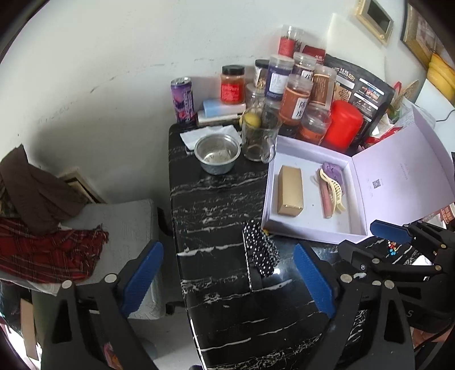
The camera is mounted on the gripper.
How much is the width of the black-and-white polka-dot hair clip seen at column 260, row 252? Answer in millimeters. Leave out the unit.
49
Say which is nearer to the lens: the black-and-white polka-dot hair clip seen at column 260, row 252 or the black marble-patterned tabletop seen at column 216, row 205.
black-and-white polka-dot hair clip
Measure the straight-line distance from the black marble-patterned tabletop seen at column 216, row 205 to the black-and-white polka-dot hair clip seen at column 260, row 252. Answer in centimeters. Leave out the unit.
14
